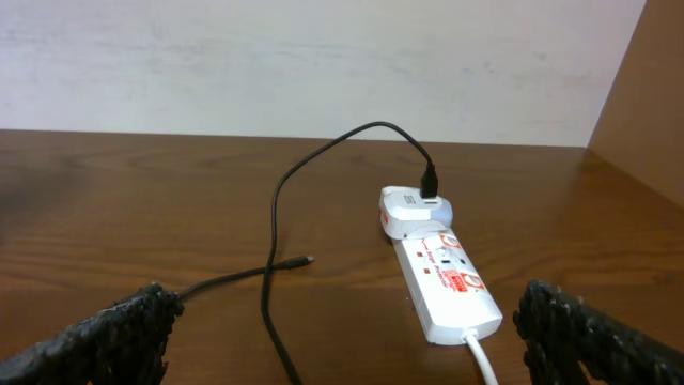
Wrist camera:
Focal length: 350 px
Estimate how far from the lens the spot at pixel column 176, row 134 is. 23.1 in.
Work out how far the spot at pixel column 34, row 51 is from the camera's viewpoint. 19.8 in.
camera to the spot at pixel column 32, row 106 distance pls 21.4 in.
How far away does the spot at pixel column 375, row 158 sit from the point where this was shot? 22.1 in.
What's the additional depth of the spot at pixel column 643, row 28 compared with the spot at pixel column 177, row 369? 12.4 in.
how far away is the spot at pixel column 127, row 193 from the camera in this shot 17.0 in.
